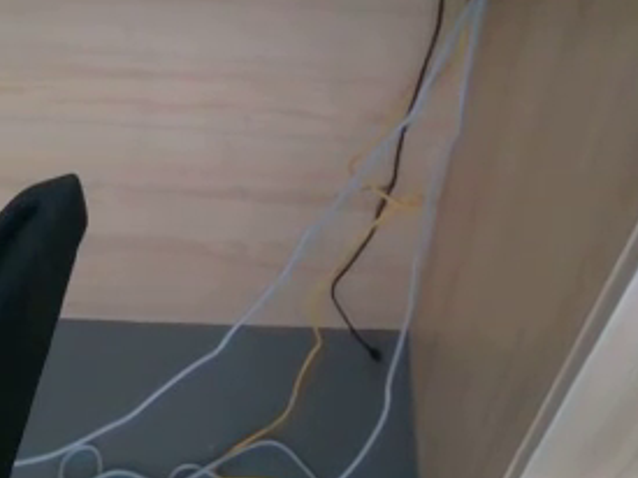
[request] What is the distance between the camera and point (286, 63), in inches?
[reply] 39.1 in.
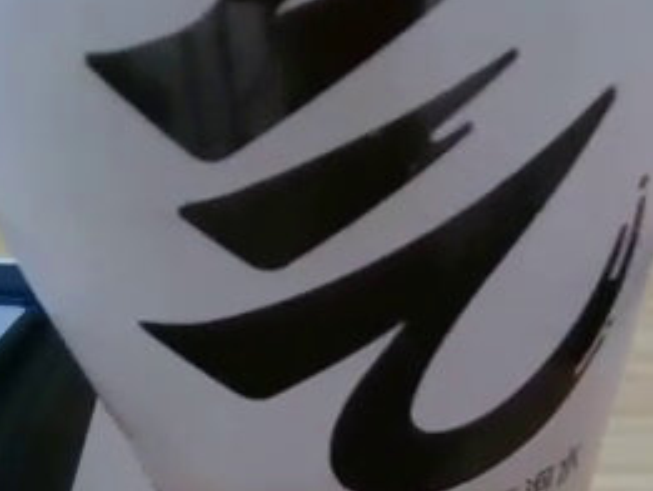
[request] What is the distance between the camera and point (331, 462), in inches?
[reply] 2.8 in.
